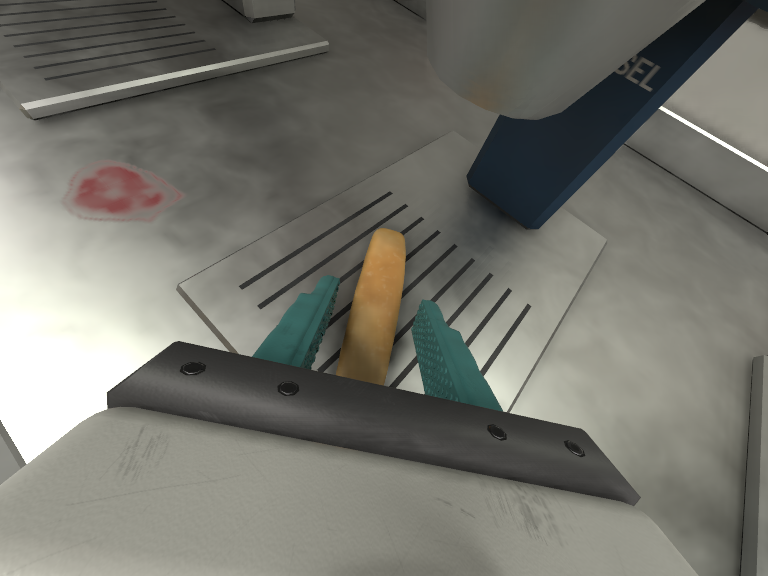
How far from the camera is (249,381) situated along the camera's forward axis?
6.4 cm

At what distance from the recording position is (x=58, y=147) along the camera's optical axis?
9.49 inches

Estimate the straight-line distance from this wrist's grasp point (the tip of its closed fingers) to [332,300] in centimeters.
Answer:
4.0

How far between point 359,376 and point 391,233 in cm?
11.5

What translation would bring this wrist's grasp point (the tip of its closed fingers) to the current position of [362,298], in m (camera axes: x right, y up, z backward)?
(-0.010, 0.004, -0.009)

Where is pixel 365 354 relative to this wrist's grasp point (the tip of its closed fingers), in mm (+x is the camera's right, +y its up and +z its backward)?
(-7, -29, 9)

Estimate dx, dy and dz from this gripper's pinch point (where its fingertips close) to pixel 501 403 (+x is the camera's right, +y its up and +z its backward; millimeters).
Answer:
(85, -67, -11)

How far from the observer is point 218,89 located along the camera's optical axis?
1.054 feet

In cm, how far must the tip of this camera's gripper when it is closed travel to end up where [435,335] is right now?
5.6

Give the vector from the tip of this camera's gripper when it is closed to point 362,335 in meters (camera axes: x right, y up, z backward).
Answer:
(-0.009, -0.019, 0.004)

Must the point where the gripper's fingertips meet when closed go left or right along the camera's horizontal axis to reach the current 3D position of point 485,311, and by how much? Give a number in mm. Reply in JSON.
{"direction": "right", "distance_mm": 86}

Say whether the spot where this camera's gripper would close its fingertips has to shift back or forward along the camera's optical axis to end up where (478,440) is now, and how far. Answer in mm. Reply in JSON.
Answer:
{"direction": "back", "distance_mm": 120}

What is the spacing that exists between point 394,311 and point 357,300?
0.086 ft

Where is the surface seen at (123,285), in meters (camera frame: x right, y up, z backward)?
(-0.178, 0.002, -0.197)

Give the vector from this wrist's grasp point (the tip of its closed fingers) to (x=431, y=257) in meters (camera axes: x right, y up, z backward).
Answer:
(0.045, 0.037, -0.061)

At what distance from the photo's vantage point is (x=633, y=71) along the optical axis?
175mm

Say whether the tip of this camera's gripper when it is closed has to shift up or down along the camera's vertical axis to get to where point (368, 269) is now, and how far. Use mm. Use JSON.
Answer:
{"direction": "up", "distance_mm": 24}

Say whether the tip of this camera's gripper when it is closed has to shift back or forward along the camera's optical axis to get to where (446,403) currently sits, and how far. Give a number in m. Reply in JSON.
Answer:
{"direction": "back", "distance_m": 0.111}

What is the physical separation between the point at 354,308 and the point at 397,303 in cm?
3.0

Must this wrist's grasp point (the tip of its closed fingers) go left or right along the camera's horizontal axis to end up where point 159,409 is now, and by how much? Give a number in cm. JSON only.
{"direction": "left", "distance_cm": 3.7}
